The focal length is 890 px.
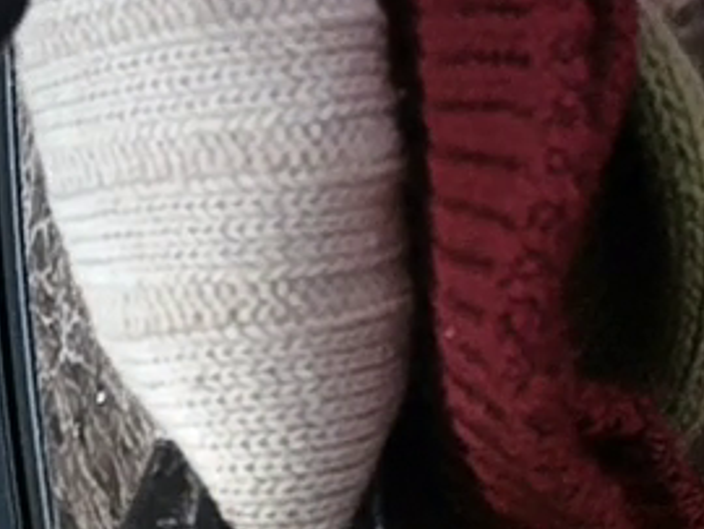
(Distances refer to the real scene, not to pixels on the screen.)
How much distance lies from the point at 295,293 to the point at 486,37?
2.4 cm

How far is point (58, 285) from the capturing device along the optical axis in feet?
0.534

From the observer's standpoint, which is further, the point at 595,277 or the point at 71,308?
the point at 71,308

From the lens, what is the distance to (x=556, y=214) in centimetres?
6.4

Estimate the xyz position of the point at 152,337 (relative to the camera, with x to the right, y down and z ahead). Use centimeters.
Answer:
(-1.6, 0.6, 7.1)

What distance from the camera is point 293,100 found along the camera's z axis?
66 millimetres

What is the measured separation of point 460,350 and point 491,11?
0.026 m

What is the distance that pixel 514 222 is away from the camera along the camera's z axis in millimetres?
65

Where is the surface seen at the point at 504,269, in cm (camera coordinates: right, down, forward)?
(1.1, 0.0, 6.5)

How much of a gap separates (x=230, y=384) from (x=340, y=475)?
0.012 metres

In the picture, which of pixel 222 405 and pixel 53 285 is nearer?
pixel 222 405

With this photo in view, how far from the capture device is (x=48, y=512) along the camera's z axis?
0.176 metres

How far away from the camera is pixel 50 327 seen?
167mm

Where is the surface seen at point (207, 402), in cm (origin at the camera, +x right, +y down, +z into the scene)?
(-1.1, 1.1, 6.9)

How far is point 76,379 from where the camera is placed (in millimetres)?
161

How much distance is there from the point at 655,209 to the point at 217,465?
4.1 centimetres

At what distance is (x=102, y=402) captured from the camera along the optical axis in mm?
154

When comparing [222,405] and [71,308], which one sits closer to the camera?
[222,405]

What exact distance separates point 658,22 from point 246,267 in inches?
1.61

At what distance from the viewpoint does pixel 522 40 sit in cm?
6.4

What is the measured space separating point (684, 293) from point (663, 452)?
13 millimetres
